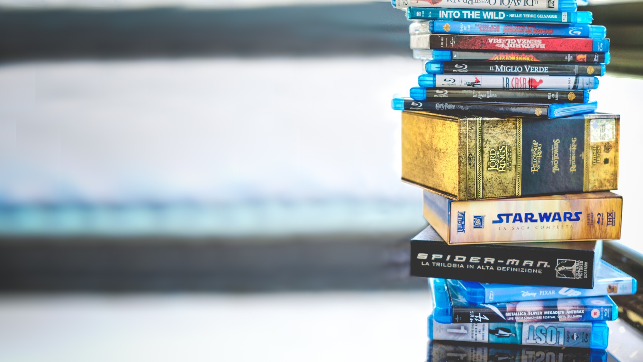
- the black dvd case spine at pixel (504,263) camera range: 794 mm
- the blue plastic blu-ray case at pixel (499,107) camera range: 796 mm
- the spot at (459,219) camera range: 797 mm
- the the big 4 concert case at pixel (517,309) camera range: 789 mm
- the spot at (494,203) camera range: 797 mm
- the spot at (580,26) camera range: 811 mm
